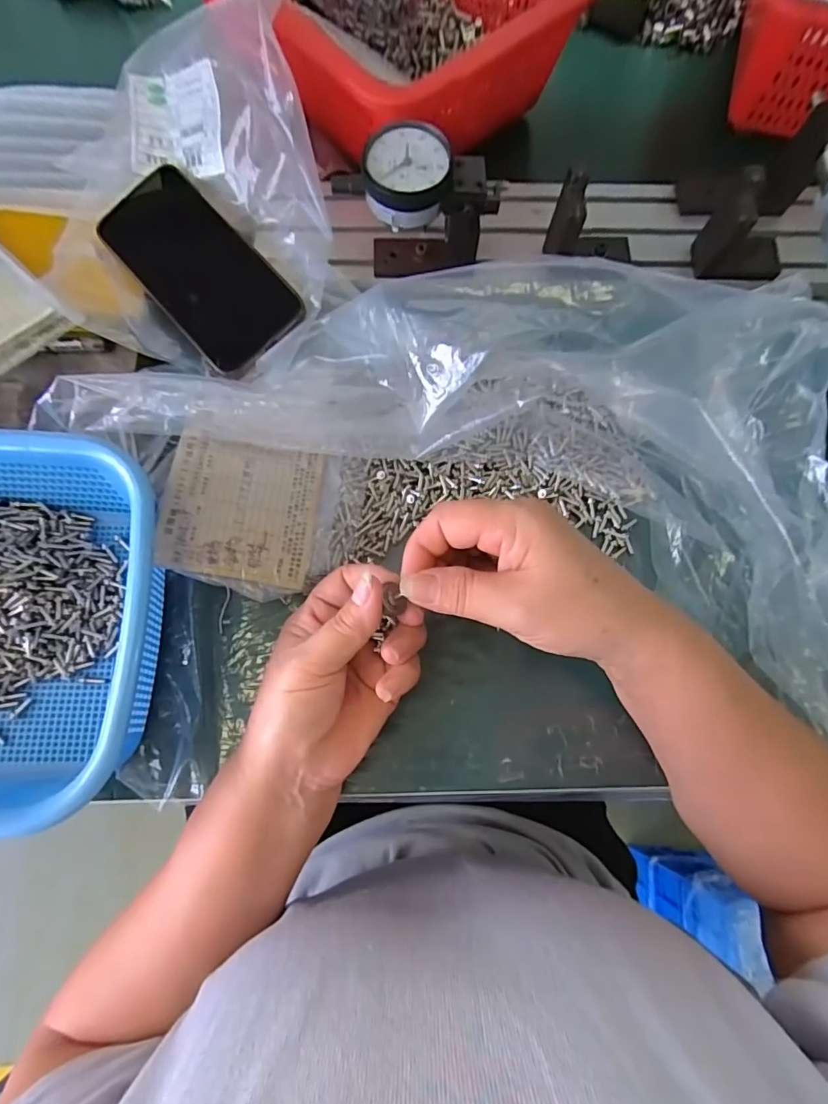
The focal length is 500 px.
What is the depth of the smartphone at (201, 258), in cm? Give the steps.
Edges: (125, 195), (270, 348)
True size parallel to the image plane ≈ 14.9 cm
Size in the image = √((270 - 125)² + (348 - 195)²) = 211 px
Depth = focal length · true size / size in the image = 500 · 14.9 / 211 = 35.3 cm
